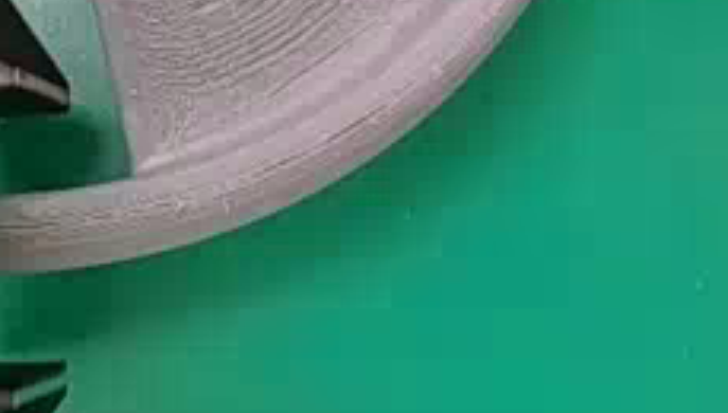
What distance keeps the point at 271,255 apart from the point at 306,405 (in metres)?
0.04

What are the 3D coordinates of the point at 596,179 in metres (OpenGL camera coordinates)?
(0.073, 0.008, -0.219)

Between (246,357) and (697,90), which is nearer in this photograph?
(246,357)

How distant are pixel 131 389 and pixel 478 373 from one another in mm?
100

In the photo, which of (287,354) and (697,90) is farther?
(697,90)

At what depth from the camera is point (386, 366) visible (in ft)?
0.65

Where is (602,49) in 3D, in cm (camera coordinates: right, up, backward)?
(7.6, 5.0, -22.1)

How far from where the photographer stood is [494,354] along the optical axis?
0.21 meters

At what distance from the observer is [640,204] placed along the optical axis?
8.74 inches

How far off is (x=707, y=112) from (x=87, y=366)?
0.21 meters

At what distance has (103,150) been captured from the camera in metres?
0.18

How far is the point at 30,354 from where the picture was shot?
0.18m

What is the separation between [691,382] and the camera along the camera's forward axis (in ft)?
0.73

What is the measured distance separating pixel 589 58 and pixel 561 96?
1.6cm

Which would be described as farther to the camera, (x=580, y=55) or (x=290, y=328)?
(x=580, y=55)

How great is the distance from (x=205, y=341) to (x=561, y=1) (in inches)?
5.90

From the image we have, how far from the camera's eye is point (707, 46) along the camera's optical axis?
23.1cm

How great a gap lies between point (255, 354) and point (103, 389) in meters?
0.04

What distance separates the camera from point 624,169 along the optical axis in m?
0.22

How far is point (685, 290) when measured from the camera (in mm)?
225

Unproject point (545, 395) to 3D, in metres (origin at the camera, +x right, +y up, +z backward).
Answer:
(0.056, -0.059, -0.211)
